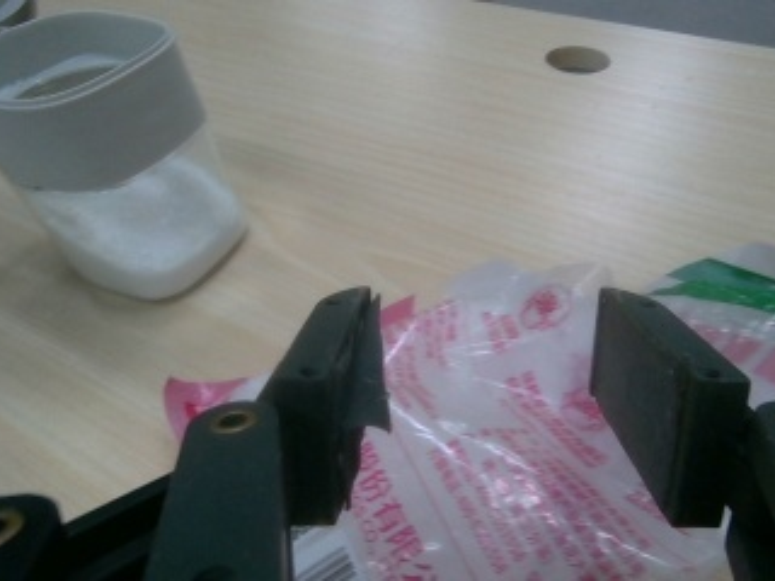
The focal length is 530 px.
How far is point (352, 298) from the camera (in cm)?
9.5
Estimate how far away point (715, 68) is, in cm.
38.3
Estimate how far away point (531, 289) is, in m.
0.193
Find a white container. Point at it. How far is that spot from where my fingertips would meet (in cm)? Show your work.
Where the fingertips would meet: pixel (476, 321), depth ≈ 11.2 cm
White container: pixel (71, 93), depth ≈ 17.8 cm
Ahead = object depth - fingertip depth = 17.8 - 11.2 = 6.6 cm
Right of the fingertips ≈ -13.3 cm
Down from the fingertips ≈ -7.4 cm
Straight-line distance = √(ahead² + right² + down²) = √(6.6² + (-13.3)² + (-7.4)²) = 16.6 cm
